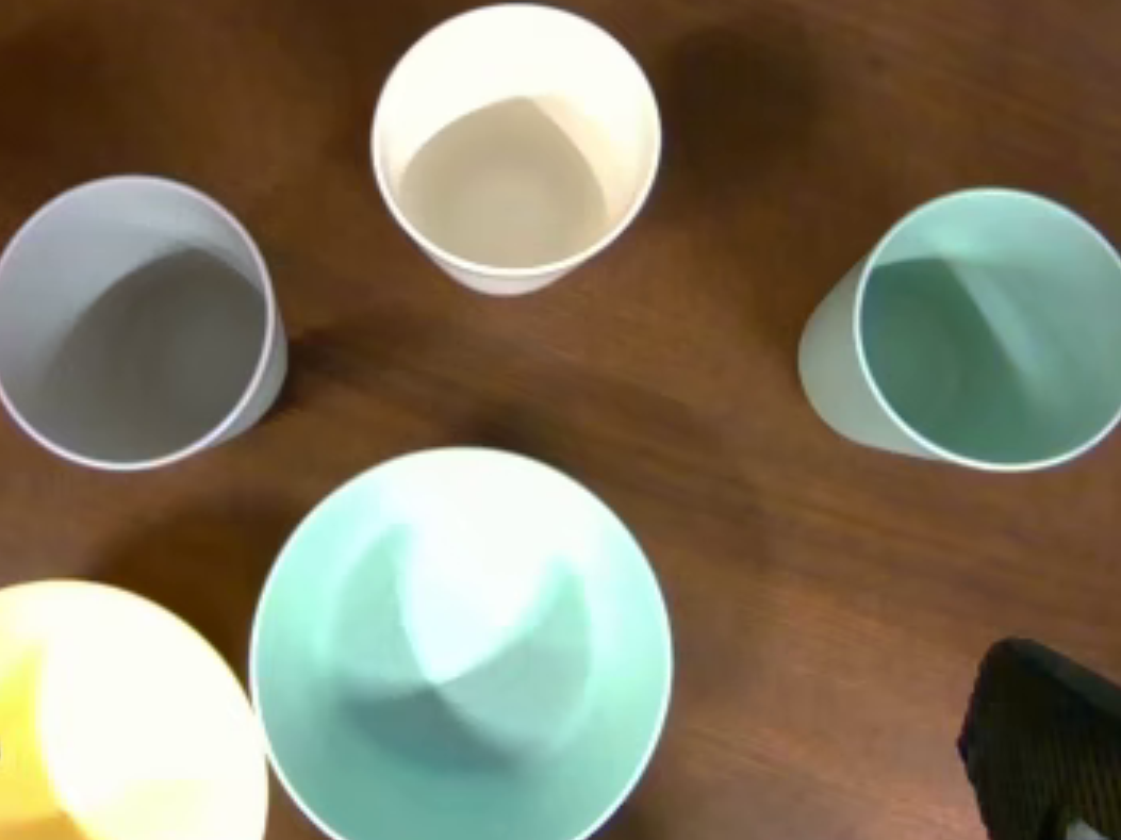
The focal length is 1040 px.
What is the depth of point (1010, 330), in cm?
32.7
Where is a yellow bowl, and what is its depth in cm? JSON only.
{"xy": [122, 812], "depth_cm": 33.1}
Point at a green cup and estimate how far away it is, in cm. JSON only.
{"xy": [464, 646], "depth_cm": 33.9}
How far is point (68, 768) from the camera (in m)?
0.333
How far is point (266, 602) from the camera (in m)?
0.296
